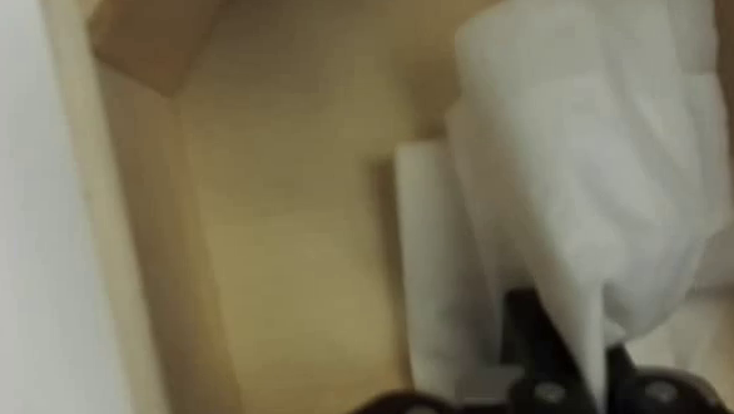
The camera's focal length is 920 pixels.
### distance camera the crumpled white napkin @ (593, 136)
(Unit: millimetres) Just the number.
140

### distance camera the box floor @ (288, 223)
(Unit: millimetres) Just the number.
173

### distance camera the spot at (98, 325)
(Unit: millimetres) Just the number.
172

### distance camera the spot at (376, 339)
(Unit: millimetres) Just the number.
176

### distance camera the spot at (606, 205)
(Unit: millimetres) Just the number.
138

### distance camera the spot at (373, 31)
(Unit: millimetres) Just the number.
172

